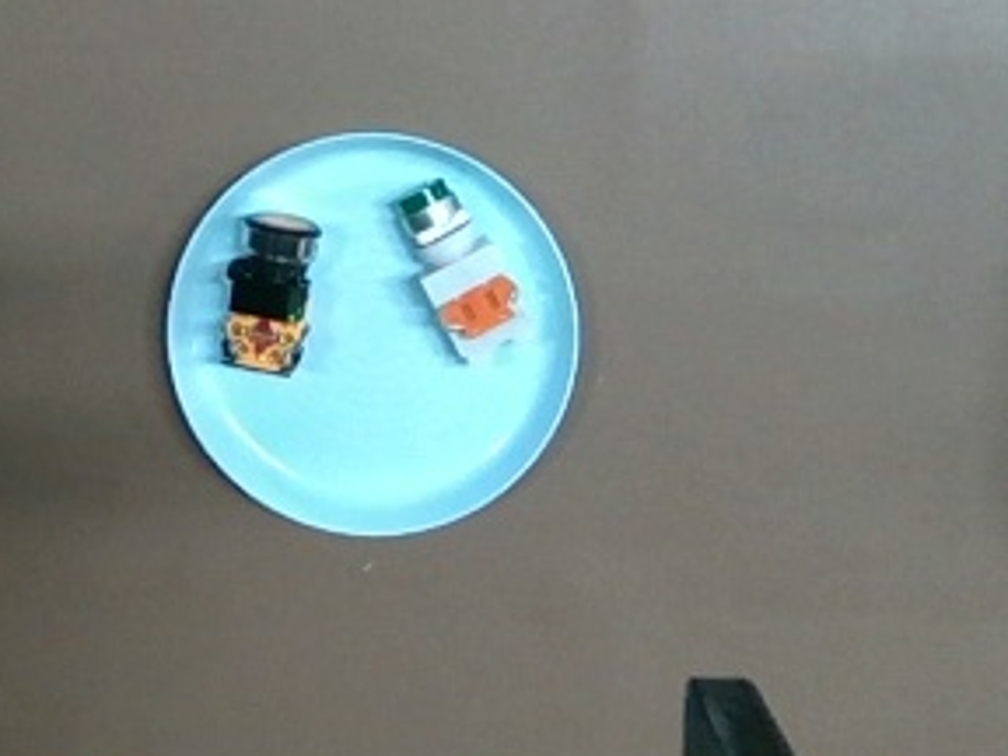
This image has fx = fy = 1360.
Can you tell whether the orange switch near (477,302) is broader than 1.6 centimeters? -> Yes
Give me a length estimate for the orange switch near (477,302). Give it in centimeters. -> 7.9 centimeters
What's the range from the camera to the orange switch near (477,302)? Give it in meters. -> 0.589 meters
